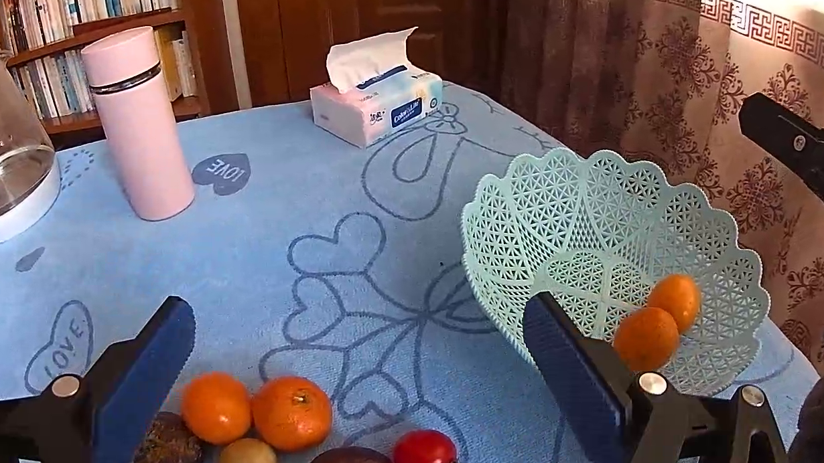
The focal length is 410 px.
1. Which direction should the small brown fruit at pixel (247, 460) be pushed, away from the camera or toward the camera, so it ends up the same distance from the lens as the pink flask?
Away from the camera.
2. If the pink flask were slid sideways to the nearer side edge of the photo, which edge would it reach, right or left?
Left.
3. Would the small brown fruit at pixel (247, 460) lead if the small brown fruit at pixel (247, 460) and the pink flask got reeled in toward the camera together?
Yes.
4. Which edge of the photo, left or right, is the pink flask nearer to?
Left.
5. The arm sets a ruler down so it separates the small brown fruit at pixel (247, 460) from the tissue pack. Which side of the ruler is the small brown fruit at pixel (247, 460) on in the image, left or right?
Left.
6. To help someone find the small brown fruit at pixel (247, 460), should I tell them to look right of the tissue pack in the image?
No.
